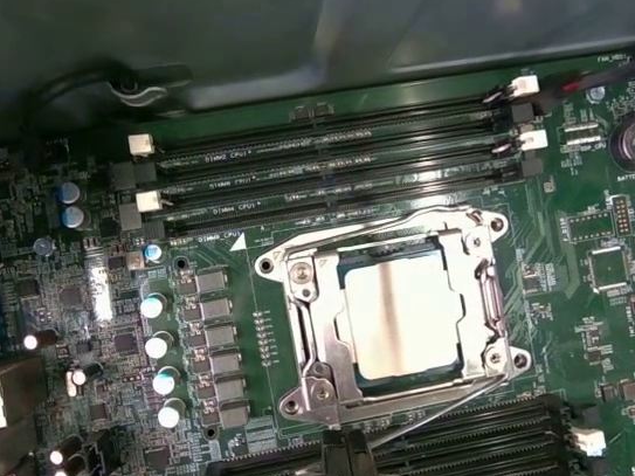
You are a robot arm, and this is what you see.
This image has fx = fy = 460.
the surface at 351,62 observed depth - 16.7 cm
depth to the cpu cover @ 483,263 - 18.3 cm
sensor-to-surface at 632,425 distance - 19.5 cm
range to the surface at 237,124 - 17.9 cm
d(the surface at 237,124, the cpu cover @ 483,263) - 11.0 cm
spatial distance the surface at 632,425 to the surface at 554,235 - 8.6 cm
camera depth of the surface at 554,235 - 19.3 cm
